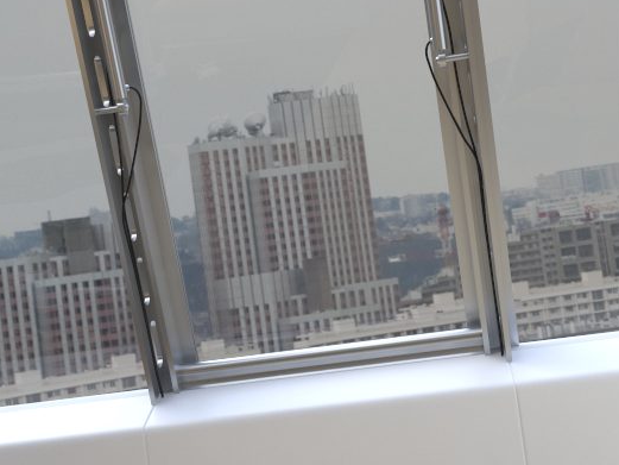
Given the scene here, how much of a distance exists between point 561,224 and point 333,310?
3.55ft

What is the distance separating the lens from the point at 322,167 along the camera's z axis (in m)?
4.60

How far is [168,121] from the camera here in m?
4.60

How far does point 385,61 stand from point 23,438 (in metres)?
2.22

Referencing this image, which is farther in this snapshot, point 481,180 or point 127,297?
point 127,297

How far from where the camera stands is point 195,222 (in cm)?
471

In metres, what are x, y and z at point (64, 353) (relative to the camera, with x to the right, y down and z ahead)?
(-1.14, 0.56, 4.93)

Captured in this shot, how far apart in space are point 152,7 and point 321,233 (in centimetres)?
122

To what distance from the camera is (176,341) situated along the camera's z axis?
475 cm

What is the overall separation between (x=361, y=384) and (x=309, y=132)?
3.62 ft

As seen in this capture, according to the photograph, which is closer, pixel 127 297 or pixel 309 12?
pixel 309 12

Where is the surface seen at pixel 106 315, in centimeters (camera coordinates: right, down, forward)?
(-93, 38, 486)

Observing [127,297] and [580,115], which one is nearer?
[580,115]

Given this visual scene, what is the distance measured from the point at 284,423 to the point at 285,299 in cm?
65

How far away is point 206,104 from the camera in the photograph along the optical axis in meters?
4.56

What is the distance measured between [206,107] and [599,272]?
6.13 ft

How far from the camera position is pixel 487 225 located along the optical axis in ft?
14.8

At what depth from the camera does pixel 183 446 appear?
438cm

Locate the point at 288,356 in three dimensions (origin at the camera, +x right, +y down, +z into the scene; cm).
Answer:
(-9, 55, 467)

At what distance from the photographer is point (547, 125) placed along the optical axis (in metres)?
4.47

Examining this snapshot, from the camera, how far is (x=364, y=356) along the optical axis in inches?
182
